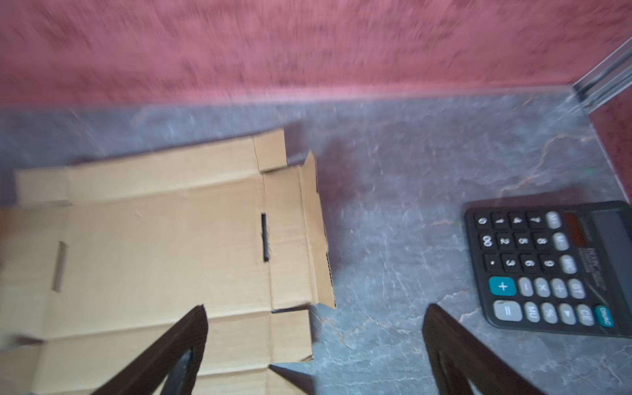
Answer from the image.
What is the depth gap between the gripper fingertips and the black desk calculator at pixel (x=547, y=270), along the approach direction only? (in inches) The black desk calculator at pixel (x=547, y=270): 4.1 inches.
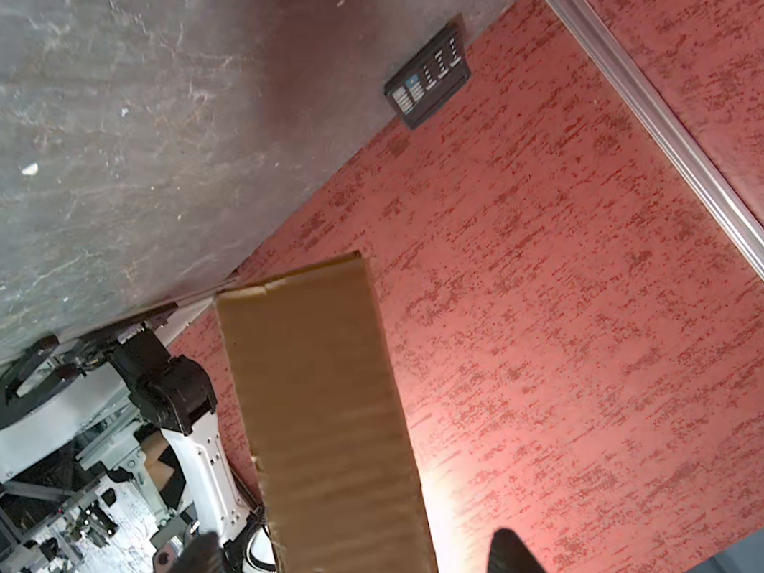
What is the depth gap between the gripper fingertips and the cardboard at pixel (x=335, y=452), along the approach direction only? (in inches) The cardboard at pixel (x=335, y=452): 2.3 inches.
